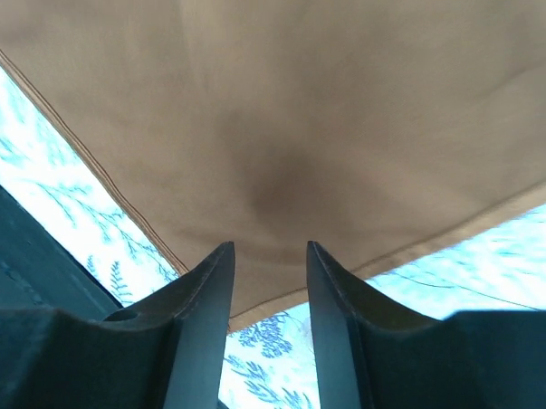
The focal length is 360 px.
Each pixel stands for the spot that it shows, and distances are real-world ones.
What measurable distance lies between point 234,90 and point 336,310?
0.11m

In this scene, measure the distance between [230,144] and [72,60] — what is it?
0.09 metres

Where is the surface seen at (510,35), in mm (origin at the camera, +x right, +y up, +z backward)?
(78, 56, -116)

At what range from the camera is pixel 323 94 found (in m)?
0.14

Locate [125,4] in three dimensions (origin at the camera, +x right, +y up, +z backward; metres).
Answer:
(-0.063, 0.086, -0.151)

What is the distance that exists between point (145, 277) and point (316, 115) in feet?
0.48

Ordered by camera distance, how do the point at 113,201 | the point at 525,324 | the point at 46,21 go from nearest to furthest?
the point at 525,324 → the point at 46,21 → the point at 113,201

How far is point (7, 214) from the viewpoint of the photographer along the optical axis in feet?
0.78

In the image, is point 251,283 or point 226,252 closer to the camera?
point 226,252

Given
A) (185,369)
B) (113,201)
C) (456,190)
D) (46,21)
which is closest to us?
(185,369)

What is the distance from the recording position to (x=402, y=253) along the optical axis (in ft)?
0.52

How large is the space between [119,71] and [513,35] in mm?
159

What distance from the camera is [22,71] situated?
0.18m

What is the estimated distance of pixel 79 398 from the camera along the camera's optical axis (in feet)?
0.13

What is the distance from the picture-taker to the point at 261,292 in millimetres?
194

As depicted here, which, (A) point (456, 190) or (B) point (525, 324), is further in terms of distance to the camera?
(A) point (456, 190)

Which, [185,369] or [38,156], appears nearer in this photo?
[185,369]

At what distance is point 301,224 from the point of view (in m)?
0.17

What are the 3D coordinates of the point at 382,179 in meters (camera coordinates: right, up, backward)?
(0.046, 0.010, -0.149)

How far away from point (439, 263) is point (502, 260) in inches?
0.95

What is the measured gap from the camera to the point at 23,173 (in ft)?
0.70

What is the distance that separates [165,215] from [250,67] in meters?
0.09

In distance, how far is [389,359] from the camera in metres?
0.05
